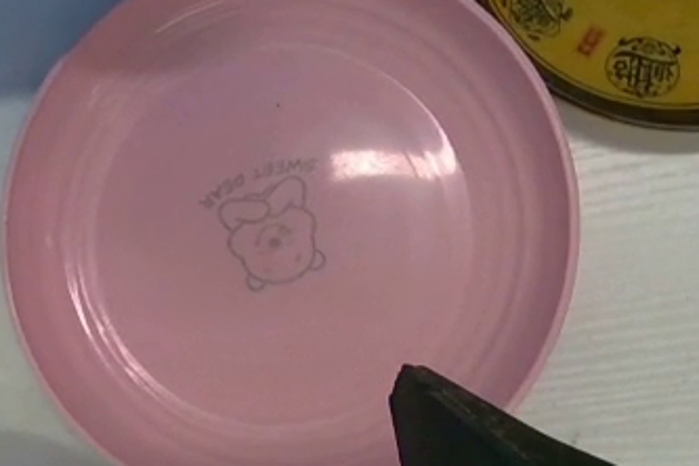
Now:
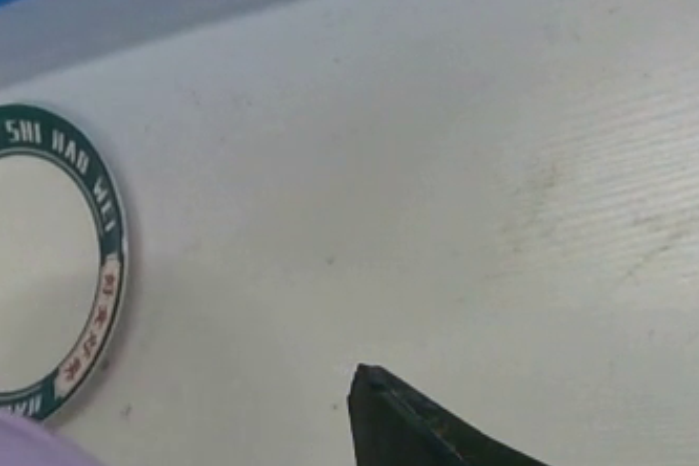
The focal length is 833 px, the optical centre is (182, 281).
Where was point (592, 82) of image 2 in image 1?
[397, 210]
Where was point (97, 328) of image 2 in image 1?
out of view
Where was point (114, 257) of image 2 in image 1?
out of view
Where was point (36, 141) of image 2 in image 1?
out of view
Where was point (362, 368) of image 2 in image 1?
on the gripper
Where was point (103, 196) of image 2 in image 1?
out of view
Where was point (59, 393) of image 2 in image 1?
out of view
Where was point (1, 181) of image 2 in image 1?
out of view
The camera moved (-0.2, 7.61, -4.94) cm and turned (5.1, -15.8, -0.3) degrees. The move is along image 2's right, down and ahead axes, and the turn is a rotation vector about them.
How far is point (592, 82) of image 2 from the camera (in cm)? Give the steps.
Same point in image 1: (397, 210)
Lens distortion: small
Without the rotation = (397, 210) rotated by (-5.1, 15.8, 0.3) degrees = (667, 283)
Shift in y = 283 - 82 = 201 px
Pixels from centre = 283 - 281 = 2 px
Depth = (focal length * move down - pixels from centre * move ahead) / shift = (833 * 7.61 - 2 * (-4.94)) / 201 = (6339.13 - (-9.88)) / 201 = 6349.01 / 201 = 31.6 cm
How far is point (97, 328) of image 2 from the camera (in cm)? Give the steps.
Same point in image 1: out of view, so can't triangulate
Depth ~ 41.0 cm
